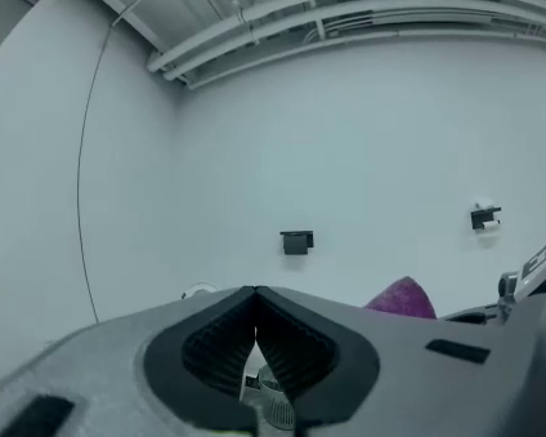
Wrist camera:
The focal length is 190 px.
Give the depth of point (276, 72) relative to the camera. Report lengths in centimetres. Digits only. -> 136.4
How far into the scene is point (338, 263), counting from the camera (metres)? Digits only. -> 1.130
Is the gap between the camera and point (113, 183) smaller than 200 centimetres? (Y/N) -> Y
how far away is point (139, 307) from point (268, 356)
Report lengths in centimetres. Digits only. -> 157.0
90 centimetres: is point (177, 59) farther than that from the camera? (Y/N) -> Y
